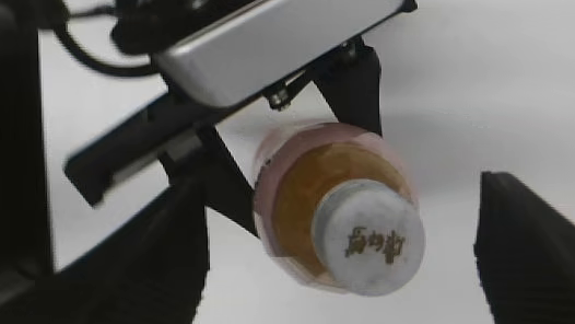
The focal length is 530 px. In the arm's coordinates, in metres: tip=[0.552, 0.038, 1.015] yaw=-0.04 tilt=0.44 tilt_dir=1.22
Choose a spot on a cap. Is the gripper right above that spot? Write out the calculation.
Cap: at (366, 242)
Spot straight below the gripper: (326, 188)
Gap right in the image ≈ 0.010 m
Gap up in the image ≈ -0.014 m
Image right, in the arm's axes = (cos(yaw), sin(yaw)) = (cos(-0.04), sin(-0.04)) = (0.999, -0.040)
Image up, in the arm's axes = (-sin(yaw), cos(yaw)) = (0.040, 0.999)
Move = gap right * image right + gap up * image up = 0.010 * (0.999, -0.040) + (-0.014) * (0.040, 0.999) = (0.009, -0.014) m
Goal = tip + move = (0.552, 0.038) + (0.009, -0.014) = (0.561, 0.024) m
Distance to move = sqrt(0.009^2 + (-0.014)^2) = 0.017 m
Lined up (within 0.02 m)? 0.017 < 0.02, so yes
